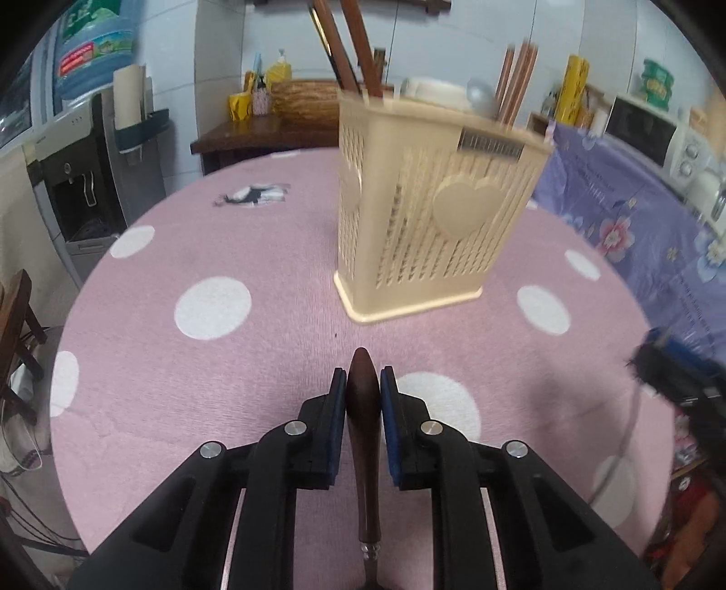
### Given the point at (464, 187) and the point at (455, 133), return the one farther from the camera.
The point at (464, 187)

### Report the point-to-point distance between the point at (554, 370) and the point at (464, 187). No need to be exact.
18 cm

### What distance separates the point at (489, 334) from the point at (438, 111)? No need to be exact.
18 cm

### The point at (148, 364) closer than 30 cm to the lens? Yes or no?
Yes

